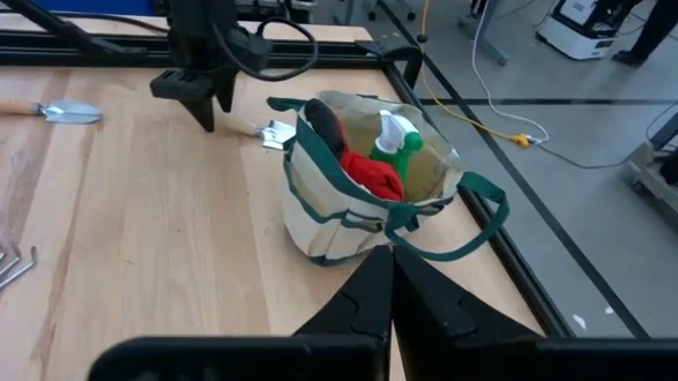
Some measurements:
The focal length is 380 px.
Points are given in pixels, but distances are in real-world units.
Q: Let me check the distance from pixel (x=669, y=39) to pixel (x=356, y=131). No need to be exact.
A: 5.2 metres
Q: Given pixel (x=646, y=189) and the red-black glove at (x=367, y=172), return the one closer to the camera.
A: the red-black glove at (x=367, y=172)
Q: i need the depth for the green spray bottle at (x=399, y=142)
No need to be exact.
A: 0.4 metres
Q: How far is pixel (x=356, y=131) from me, looking through this camera? No need to be exact.
A: 0.4 metres
Q: Is pixel (x=669, y=39) less than 1.6 metres from the camera? Reply YES or NO.
A: NO
Q: Looking at this photo, what's the depth of pixel (x=675, y=307)? No need to be exact.
A: 1.5 metres
